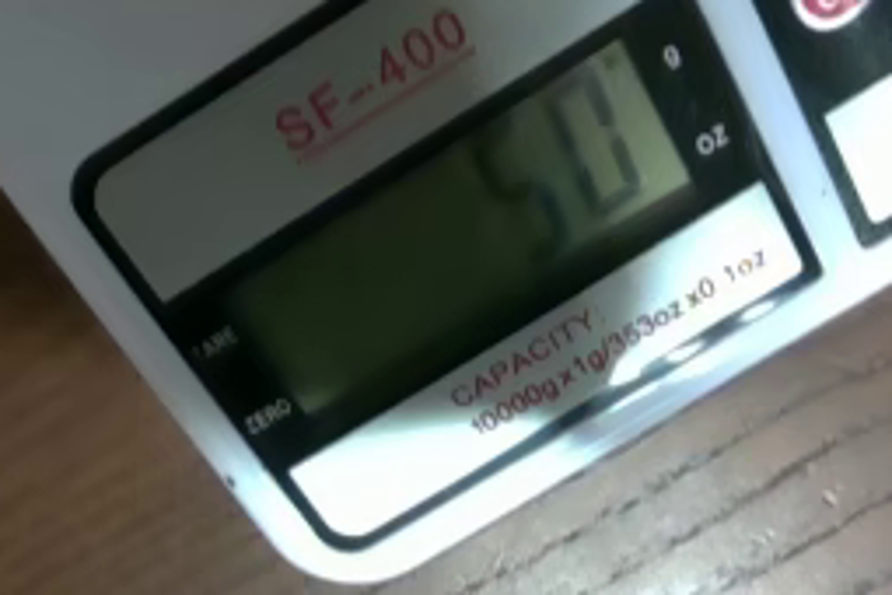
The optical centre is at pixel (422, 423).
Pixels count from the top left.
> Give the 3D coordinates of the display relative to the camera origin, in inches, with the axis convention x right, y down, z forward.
(0.3, -0.9, 5.1)
